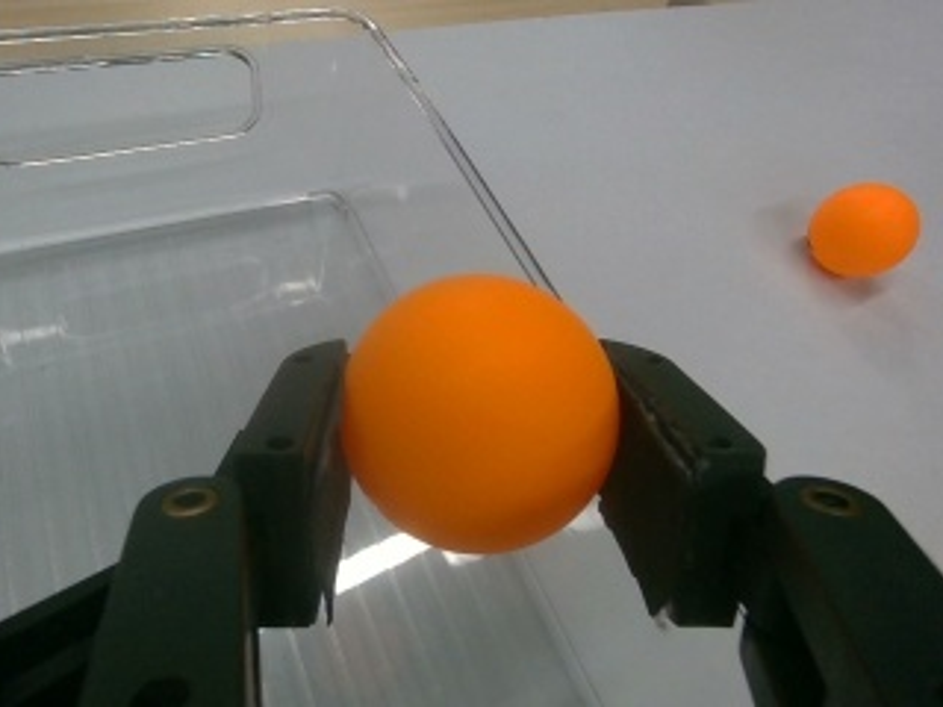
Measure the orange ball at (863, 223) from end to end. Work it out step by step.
Physical size ≈ 3.8 cm
Edges: (863, 184), (863, 275)
Size in pixels = 275 - 184 = 91 px
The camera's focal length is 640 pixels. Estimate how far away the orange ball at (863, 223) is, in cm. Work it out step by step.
Distance = focal length * physical size / size in pixels = 640 * 3.8 / 91 = 26.7 cm
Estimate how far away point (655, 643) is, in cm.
18.6
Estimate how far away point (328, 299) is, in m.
0.235
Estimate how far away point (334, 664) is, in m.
0.169
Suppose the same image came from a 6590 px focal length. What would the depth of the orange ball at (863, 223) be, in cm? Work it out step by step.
Distance = focal length * physical size / size in pixels = 6590 * 3.8 / 91 = 275.2 cm
